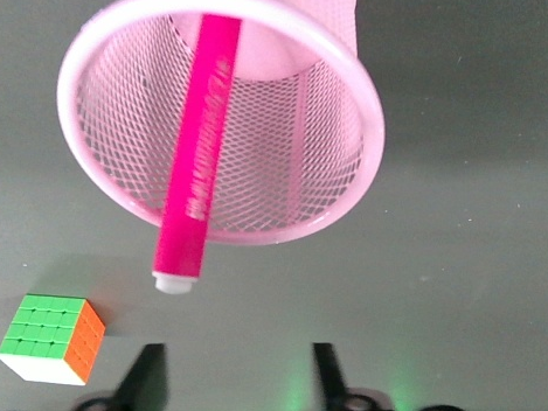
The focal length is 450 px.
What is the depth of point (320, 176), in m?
0.16
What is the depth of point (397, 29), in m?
0.20
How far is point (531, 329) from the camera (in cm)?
38.0
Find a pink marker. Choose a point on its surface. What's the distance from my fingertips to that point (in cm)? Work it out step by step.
Where the fingertips would meet: at (239, 386), depth ≈ 16.4 cm
Pink marker: at (179, 251), depth ≈ 11.7 cm
Forward = object depth - fingertip depth = 11.7 - 16.4 = -4.7 cm
Right of the fingertips ≈ -1.2 cm
Down from the fingertips ≈ -5.3 cm
Distance = √(forward² + right² + down²) = √((-4.7)² + (-1.2)² + (-5.3)²) = 7.2 cm
